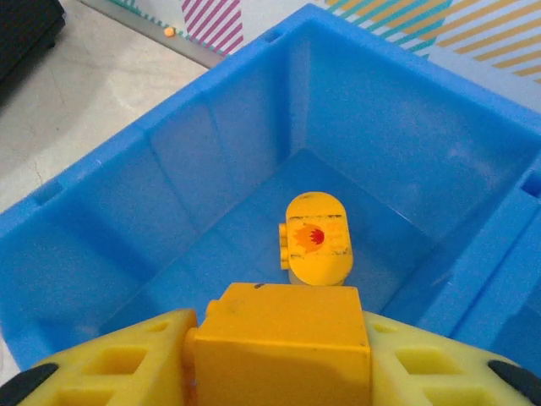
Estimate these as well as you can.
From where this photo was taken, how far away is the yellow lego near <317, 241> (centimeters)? 20 cm
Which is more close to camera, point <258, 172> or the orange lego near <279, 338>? the orange lego near <279, 338>
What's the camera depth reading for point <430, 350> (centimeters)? 7 cm
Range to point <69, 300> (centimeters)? 18 cm
